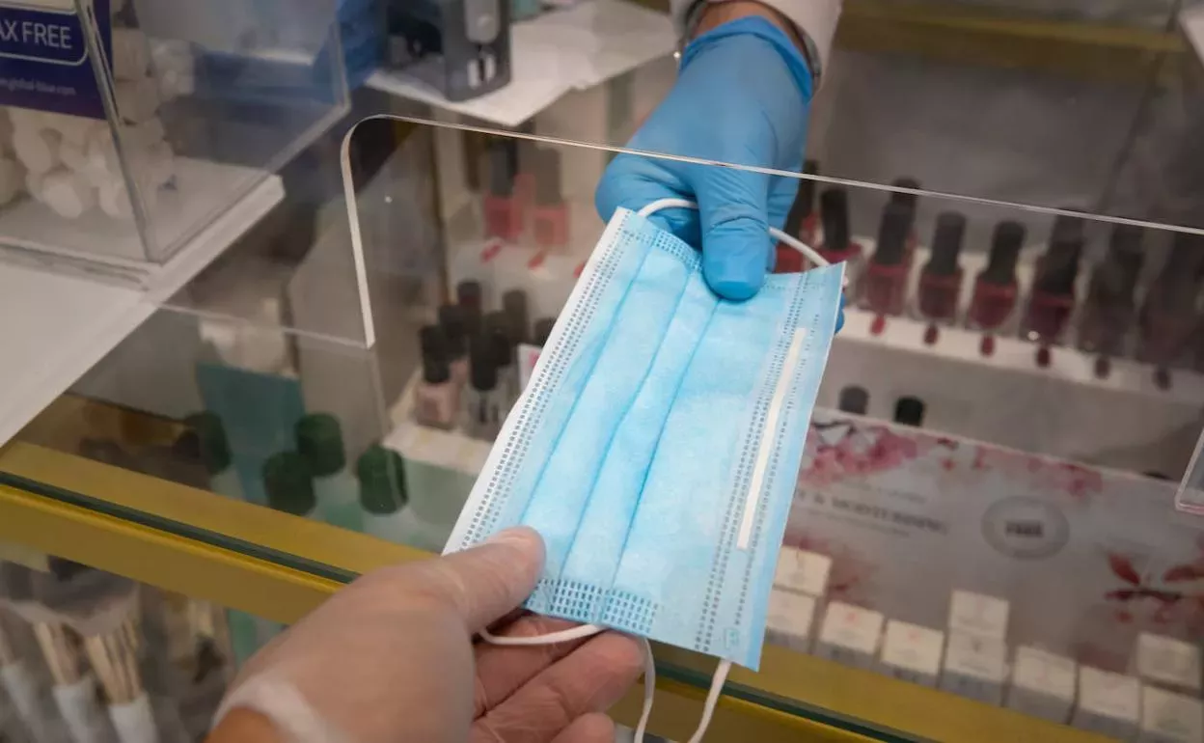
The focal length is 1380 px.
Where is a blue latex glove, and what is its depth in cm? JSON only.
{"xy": [724, 127], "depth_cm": 68.6}
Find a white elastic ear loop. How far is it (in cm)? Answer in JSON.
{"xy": [773, 230], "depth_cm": 66.4}
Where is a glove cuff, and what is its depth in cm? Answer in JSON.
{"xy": [765, 35], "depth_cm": 76.7}
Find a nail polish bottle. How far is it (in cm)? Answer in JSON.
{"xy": [1111, 297], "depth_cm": 74.0}
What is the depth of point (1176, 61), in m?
0.801
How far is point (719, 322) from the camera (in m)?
0.613
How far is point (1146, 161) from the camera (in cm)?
80.1
